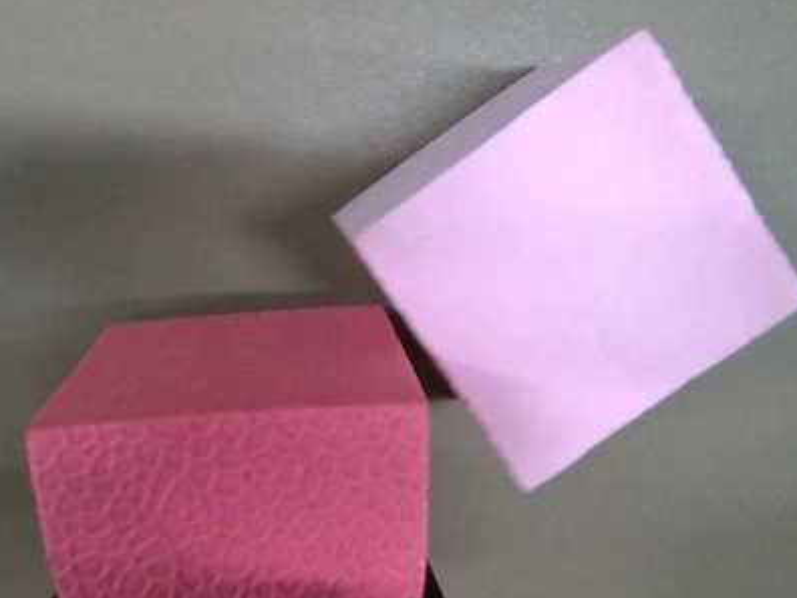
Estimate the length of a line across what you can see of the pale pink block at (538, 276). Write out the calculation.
True size: about 6.2 cm
Edge pixels: (429, 351), (722, 151)
Size in the image = sqrt((722 - 429)^2 + (351 - 151)^2) = 355 px
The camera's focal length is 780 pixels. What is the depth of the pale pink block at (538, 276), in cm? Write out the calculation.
Distance from the camera = focal length * true size / size in the image = 780 * 6.2 / 355 = 13.6 cm
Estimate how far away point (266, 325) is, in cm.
16.0
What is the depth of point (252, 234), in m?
0.196
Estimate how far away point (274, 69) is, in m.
0.190
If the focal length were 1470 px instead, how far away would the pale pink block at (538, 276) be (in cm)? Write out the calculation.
Distance from the camera = focal length * true size / size in the image = 1470 * 6.2 / 355 = 25.7 cm
